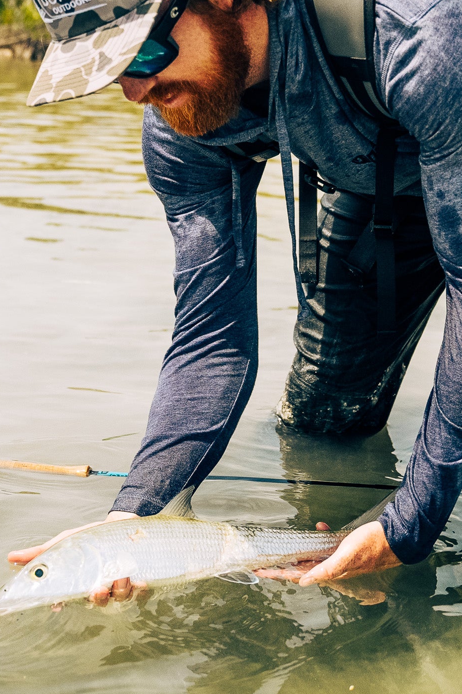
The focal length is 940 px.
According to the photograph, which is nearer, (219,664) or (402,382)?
(219,664)

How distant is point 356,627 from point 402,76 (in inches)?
62.1

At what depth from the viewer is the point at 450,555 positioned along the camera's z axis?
10.6 ft

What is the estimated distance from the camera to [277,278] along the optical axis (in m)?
6.49

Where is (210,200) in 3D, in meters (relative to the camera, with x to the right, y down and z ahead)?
(-0.07, -0.47, 3.03)

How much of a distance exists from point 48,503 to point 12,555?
2.40 ft

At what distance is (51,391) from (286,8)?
2.52 metres

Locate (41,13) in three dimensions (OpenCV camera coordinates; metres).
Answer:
(-0.51, -0.90, 2.51)

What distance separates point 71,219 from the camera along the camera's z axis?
7.98 m

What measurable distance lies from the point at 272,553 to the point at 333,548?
0.18m

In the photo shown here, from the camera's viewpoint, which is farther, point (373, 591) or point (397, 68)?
point (373, 591)

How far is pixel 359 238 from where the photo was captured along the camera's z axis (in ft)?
12.0

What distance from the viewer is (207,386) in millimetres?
3025

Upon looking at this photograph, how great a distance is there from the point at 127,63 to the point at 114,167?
8.86 m

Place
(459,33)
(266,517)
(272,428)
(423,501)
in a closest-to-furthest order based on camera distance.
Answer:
(459,33) < (423,501) < (266,517) < (272,428)

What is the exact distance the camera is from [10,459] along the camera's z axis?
3.80 m

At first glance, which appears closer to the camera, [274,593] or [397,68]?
[397,68]

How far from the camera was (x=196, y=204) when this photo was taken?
3.05m

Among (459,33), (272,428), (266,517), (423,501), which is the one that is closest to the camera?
(459,33)

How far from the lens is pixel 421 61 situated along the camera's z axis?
2113 mm

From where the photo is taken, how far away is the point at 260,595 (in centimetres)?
291

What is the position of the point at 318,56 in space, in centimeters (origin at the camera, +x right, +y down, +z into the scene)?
(22, -75, 241)

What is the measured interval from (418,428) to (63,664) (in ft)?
7.73
